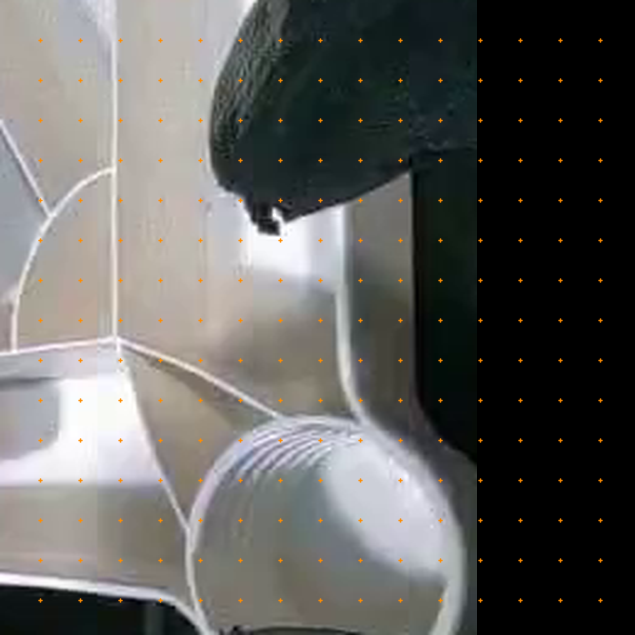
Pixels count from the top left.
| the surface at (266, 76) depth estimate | 0.086 m |
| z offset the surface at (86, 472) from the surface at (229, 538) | 0.067 m |
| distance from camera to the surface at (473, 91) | 0.087 m |
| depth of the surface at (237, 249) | 0.231 m |
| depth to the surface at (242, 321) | 0.227 m |
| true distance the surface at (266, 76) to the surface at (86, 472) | 0.189 m |
